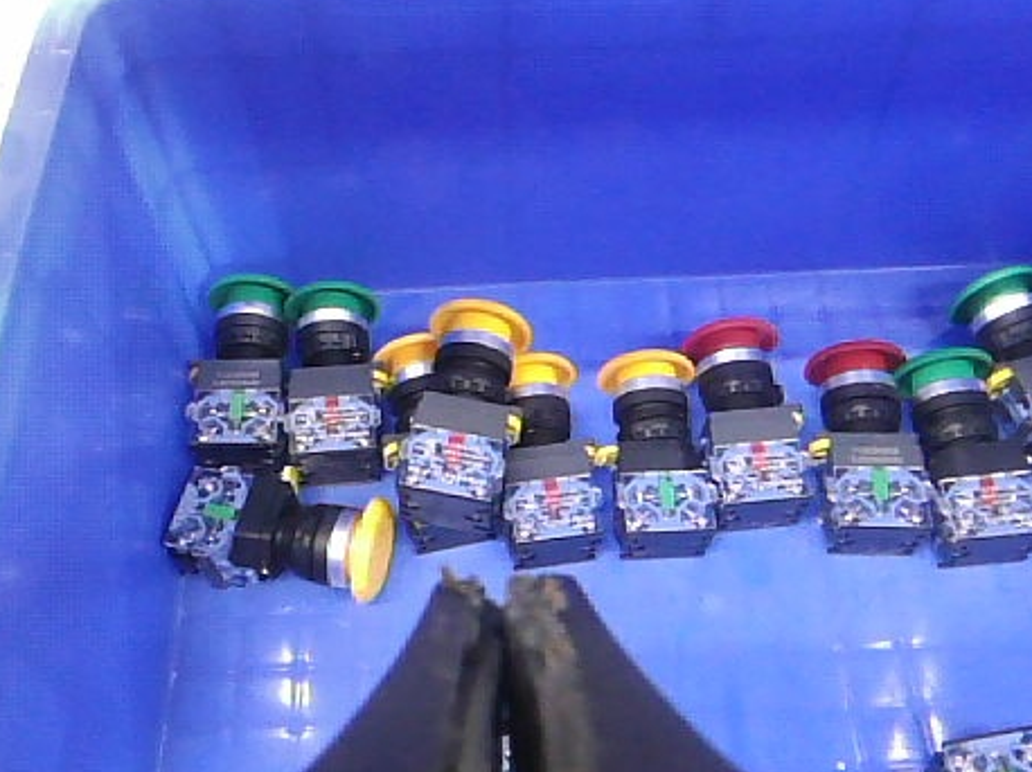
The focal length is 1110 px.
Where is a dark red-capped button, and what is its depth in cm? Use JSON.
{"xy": [870, 354], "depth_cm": 42.2}
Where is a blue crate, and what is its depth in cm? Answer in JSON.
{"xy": [645, 156], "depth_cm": 41.8}
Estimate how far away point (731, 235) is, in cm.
45.8
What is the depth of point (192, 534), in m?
0.391
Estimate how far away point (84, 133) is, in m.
0.341
